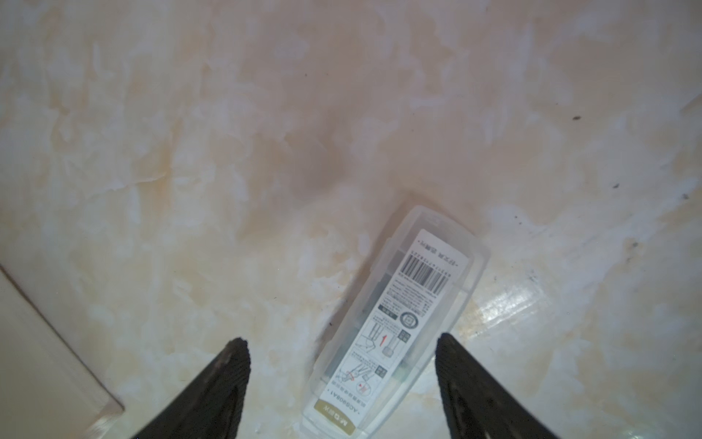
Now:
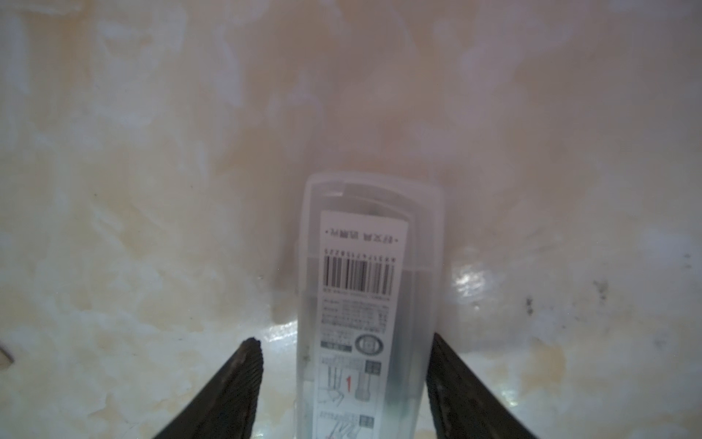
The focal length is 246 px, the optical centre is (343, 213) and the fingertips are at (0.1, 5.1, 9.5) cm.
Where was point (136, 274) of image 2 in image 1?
[201, 317]
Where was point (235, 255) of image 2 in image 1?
[258, 289]
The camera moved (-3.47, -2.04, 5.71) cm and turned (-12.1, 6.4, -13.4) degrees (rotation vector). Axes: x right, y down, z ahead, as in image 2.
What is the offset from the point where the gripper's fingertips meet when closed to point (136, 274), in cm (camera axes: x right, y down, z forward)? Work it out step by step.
Match in image 1: (201, 317)
Lens distortion: small, but non-square pixels can throw off triangulation
Depth by eye ~ 11.1 cm
Right of the camera ~ -9.3 cm
Down from the camera ~ 2.6 cm
From the fingertips = (right, down, depth) - fingertips = (-9.3, 2.6, 11.1) - (0.1, 5.1, 9.5) = (-9.4, -2.5, 1.6) cm
Is that point where the fingertips would close? no
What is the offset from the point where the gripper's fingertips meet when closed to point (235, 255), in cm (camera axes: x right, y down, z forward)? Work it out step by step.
Match in image 1: (258, 289)
Lens distortion: small, but non-square pixels can throw off triangulation
Depth by eye ~ 10.2 cm
Right of the camera = (x - centre x) * depth / focal length = (235 - 343) * 10.2 / 246 = -4.5 cm
Down from the camera = (y - centre y) * depth / focal length = (255 - 213) * 10.2 / 246 = 1.7 cm
From the fingertips = (right, down, depth) - fingertips = (-4.5, 1.7, 10.2) - (0.1, 5.1, 9.5) = (-4.6, -3.4, 0.7) cm
Is that point where the fingertips would close? no
